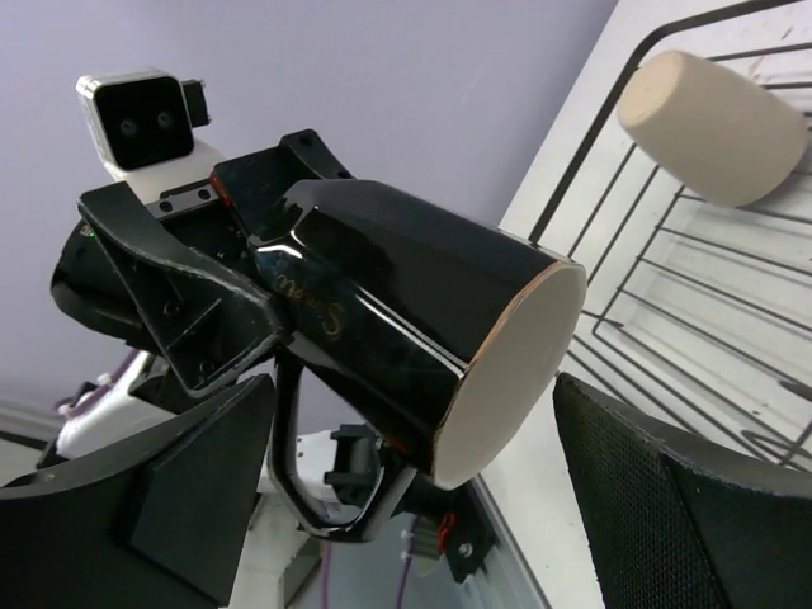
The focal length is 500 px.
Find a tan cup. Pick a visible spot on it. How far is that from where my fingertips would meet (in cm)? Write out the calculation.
Where the fingertips would meet: pixel (411, 372), depth ≈ 14.9 cm
Tan cup: pixel (731, 140), depth ≈ 31.2 cm
Forward = object depth − fingertip depth = 31.2 − 14.9 = 16.3 cm
Right of the fingertips ≈ 20.1 cm
Down from the fingertips ≈ -12.7 cm
Straight-line distance = √(forward² + right² + down²) = √(16.3² + 20.1² + (-12.7)²) = 28.8 cm
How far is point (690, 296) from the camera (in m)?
0.388
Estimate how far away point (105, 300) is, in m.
0.273
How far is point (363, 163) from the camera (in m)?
0.698
